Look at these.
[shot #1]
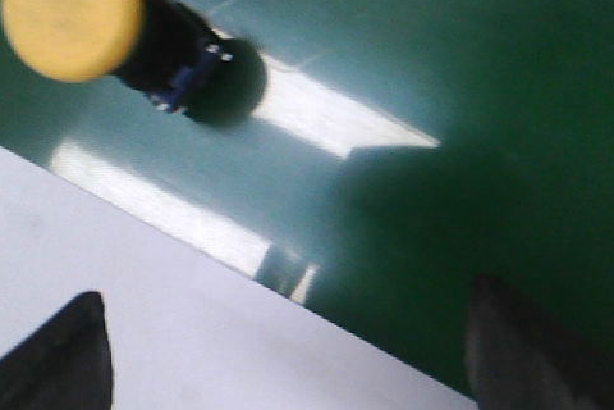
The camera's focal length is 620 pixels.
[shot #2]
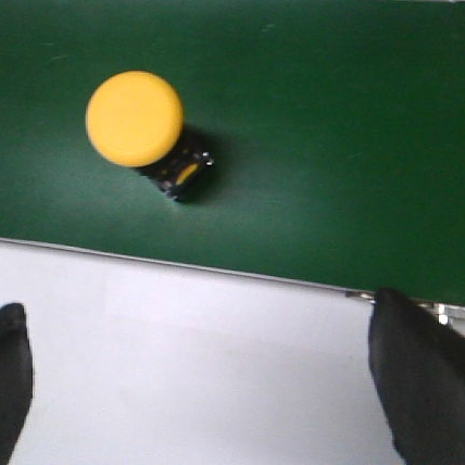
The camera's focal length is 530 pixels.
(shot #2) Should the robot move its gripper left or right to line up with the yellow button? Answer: left
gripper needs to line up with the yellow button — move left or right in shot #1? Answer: left
